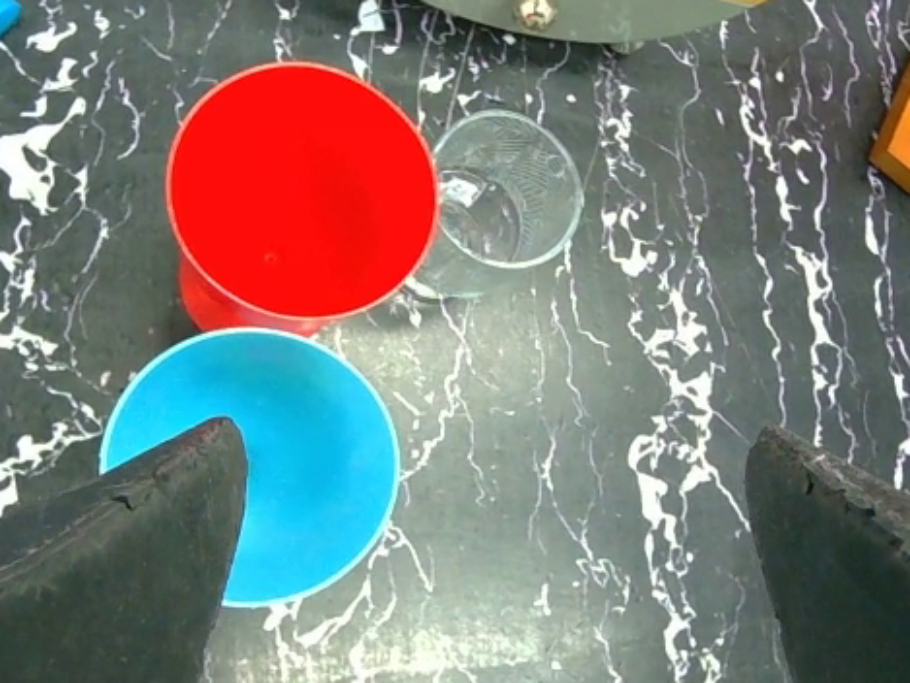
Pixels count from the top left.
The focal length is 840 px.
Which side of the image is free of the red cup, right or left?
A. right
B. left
A

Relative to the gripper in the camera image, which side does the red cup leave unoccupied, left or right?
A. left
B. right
B

